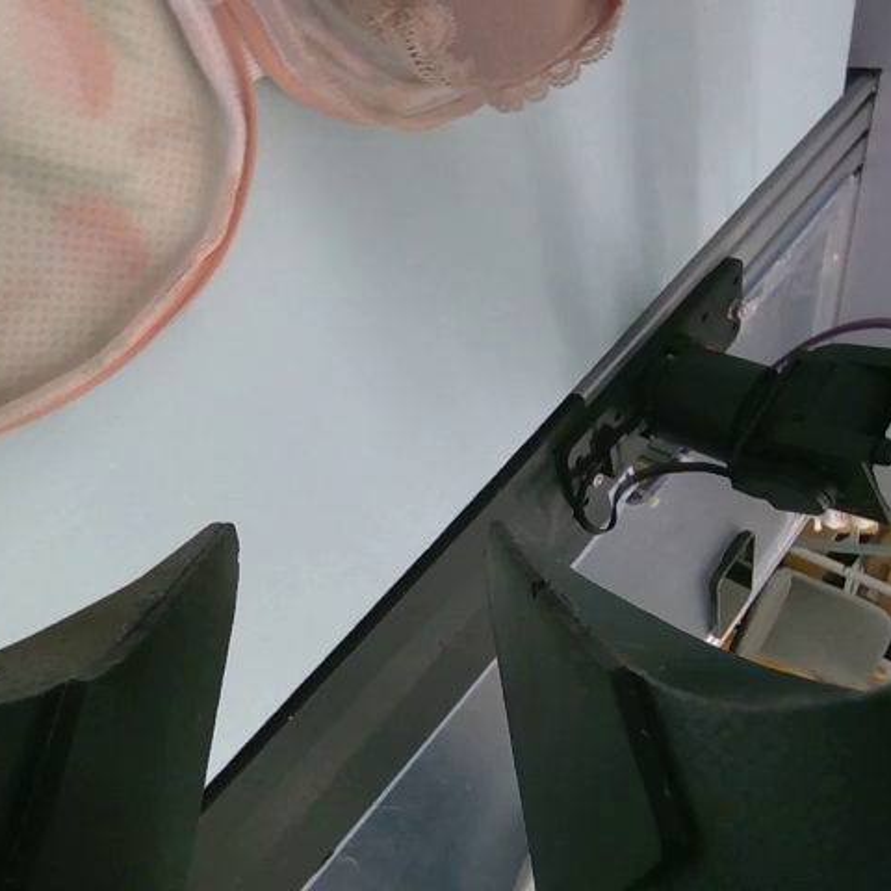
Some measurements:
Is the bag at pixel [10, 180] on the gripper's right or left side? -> left
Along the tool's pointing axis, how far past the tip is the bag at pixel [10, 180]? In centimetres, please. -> 8.3 cm
